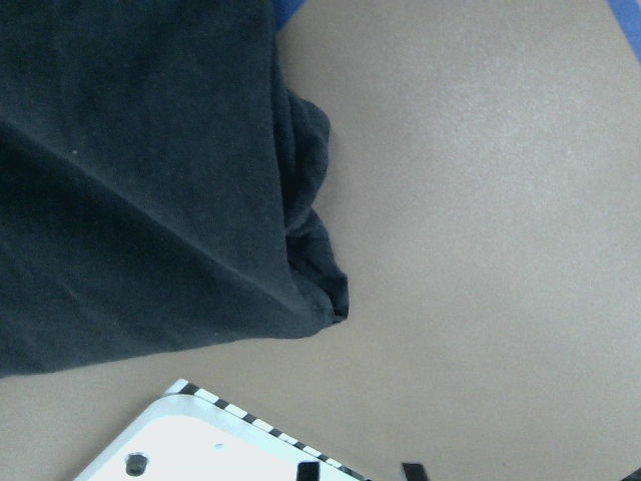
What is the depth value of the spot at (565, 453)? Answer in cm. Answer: 31.7
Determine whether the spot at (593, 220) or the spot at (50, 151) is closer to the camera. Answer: spot at (50, 151)
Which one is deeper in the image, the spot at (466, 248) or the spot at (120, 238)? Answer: spot at (466, 248)
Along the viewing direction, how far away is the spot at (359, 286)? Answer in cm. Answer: 22.8
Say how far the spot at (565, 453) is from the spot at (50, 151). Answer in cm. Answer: 35.3
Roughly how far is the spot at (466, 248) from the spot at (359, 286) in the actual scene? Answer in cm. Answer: 5.6
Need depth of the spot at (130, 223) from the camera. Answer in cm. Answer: 18.3
